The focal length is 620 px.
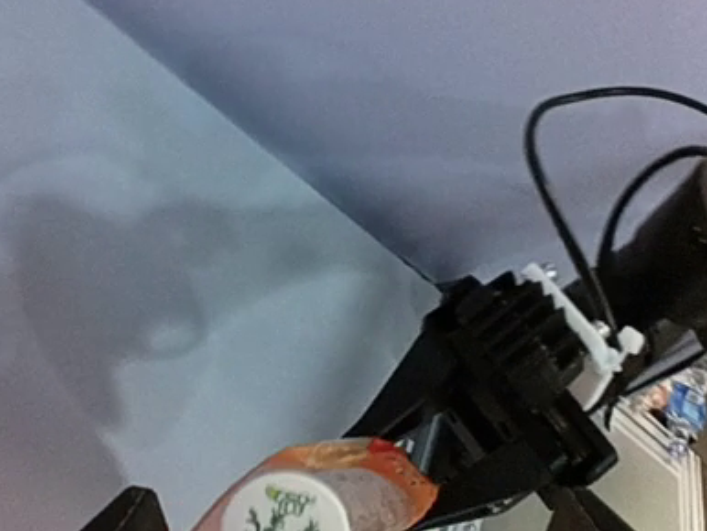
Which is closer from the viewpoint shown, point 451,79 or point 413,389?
point 413,389

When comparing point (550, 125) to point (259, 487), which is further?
point (550, 125)

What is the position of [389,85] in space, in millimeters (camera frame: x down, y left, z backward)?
(-200, -40, -670)

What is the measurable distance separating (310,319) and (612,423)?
0.509m

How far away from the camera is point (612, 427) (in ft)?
2.757

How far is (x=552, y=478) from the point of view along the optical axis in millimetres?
224

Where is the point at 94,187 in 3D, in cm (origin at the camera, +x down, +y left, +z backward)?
(-6.8, 24.0, -53.9)

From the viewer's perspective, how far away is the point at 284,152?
0.765 meters

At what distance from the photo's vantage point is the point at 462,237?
76.6 centimetres

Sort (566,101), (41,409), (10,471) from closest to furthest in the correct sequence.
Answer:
(10,471) < (41,409) < (566,101)

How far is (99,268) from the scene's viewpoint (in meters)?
0.502

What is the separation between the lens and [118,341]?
0.480 meters

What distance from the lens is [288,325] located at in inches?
23.57

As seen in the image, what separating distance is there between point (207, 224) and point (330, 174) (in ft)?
0.694

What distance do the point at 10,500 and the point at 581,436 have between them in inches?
14.20

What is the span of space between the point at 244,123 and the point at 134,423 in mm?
427

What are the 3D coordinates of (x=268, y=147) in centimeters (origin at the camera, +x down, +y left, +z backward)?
(-14.7, 10.7, -76.5)

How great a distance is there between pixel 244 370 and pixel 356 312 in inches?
6.48

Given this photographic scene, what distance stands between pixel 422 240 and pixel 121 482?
1.595ft

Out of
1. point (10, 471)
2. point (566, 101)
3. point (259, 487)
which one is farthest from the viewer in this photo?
point (566, 101)

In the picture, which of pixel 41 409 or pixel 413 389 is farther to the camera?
pixel 41 409

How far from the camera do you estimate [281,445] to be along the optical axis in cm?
52.2

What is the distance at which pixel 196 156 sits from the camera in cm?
64.2
